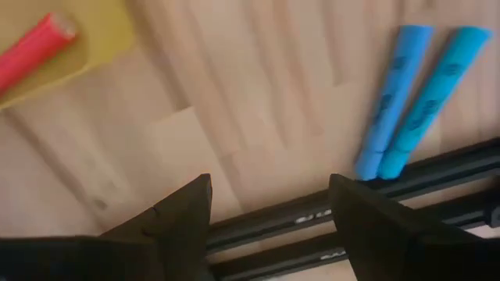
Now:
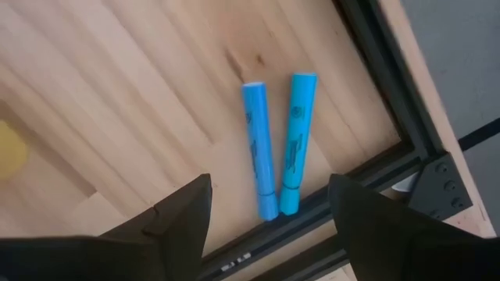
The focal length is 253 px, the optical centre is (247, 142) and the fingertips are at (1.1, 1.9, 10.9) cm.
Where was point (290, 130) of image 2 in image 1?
[430, 88]
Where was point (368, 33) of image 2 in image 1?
out of view
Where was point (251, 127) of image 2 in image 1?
[399, 75]
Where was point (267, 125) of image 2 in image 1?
[414, 76]
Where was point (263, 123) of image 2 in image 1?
[412, 73]
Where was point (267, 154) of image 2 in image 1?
[398, 110]
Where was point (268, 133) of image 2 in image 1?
[410, 85]
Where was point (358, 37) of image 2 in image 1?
out of view
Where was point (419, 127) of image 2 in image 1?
out of view
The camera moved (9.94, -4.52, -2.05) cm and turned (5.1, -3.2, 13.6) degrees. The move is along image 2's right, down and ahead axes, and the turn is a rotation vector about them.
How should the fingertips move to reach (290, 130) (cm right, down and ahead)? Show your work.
Same point in image 1: (430, 88)
Lens distortion: small
With the camera's turn undone = (430, 88) rotated by (-5.1, 3.2, -13.6) degrees = (432, 66)
Parallax in x = 432 − 290 = 142 px
Pixels from centre = 432 − 247 = 185 px
Depth = (focal length × move right − pixels from centre × move ahead) / parallax = (253 × 9.94 − 185 × (-2.05)) / 142 = (2514.82 − (-379.25)) / 142 = 2894.07 / 142 = 20.4 cm
Right of the camera = (x − centre x) × depth / focal length = (290 − 247) × 20.4 / 253 = 3.5 cm
Down from the camera = (y − centre y) × depth / focal length = (130 − 142) × 20.4 / 253 = -1.0 cm
From the fingertips = (right, down, depth) − fingertips = (3.5, -1.0, 20.4) − (1.1, 1.9, 10.9) = (2.4, -2.9, 9.5) cm
Between the fingers? no
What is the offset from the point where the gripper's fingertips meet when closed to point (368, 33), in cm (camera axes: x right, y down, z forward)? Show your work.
Same point in image 1: out of view, so can't triangulate
Depth ≈ 17.2 cm
Right of the camera = (x − centre x) × depth / focal length = (368 − 247) × 17.2 / 253 = 8.2 cm
Down from the camera = (y − centre y) × depth / focal length = (33 − 142) × 17.2 / 253 = -7.4 cm
From the fingertips = (right, down, depth) − fingertips = (8.2, -7.4, 17.2) − (1.1, 1.9, 10.9) = (7.1, -9.3, 6.3) cm
Between the fingers? no
